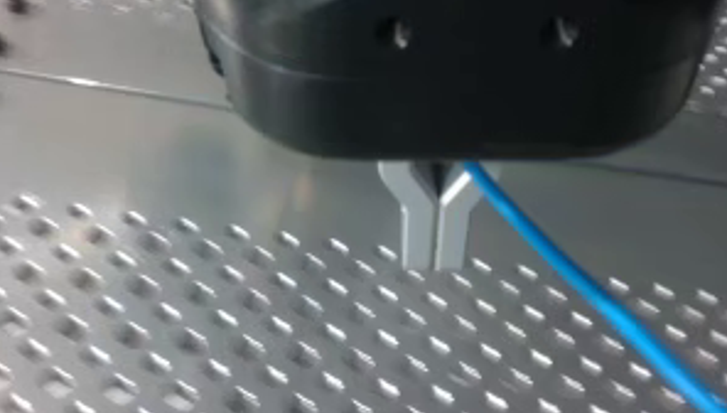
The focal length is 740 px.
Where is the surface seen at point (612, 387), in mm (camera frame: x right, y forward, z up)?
(95, 282, -69)

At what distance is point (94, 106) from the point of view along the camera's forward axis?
329mm

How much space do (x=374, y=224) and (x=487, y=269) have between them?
5.1 centimetres

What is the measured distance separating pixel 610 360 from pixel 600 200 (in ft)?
0.279

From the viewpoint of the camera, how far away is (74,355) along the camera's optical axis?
257mm

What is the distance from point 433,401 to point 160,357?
9.8 cm

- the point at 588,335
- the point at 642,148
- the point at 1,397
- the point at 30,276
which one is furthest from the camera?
the point at 642,148

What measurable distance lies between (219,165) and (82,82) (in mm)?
77

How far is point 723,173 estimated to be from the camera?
1.220 feet

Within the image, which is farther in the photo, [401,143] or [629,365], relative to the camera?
[629,365]

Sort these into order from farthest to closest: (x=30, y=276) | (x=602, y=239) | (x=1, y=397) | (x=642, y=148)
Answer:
(x=642, y=148)
(x=602, y=239)
(x=30, y=276)
(x=1, y=397)

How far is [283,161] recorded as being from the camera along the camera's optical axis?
328mm

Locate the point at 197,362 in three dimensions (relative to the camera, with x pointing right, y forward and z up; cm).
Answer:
(-5.8, 26.2, -5.5)

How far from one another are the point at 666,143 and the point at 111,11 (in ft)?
0.935

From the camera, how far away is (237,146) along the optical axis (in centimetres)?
32.9

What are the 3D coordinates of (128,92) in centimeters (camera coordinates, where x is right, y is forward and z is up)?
(-10.5, 33.9, 5.1)

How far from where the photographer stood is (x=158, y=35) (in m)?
0.365

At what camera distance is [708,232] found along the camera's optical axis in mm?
344

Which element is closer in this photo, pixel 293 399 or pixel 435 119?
pixel 435 119

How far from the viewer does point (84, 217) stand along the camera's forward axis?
0.292 meters

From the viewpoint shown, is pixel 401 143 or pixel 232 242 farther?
pixel 232 242

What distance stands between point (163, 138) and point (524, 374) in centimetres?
17.9

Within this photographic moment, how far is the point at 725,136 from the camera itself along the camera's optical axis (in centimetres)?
39.0
